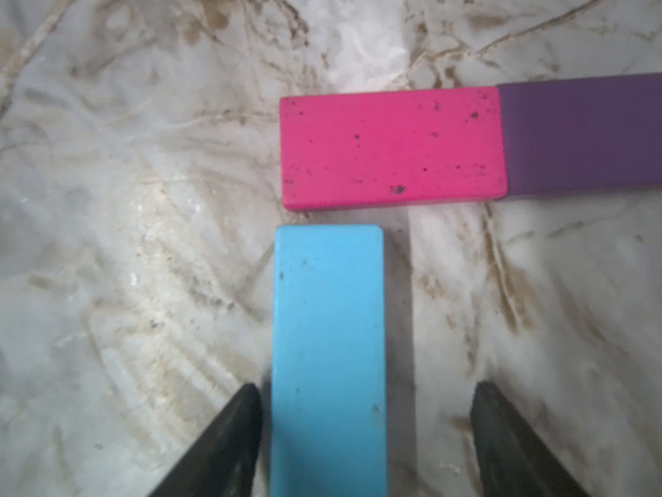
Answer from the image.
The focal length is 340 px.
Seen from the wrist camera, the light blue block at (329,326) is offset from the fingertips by 11 mm to the left.
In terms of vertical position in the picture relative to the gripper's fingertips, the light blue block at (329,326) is further up.
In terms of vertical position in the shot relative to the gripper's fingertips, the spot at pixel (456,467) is further down.
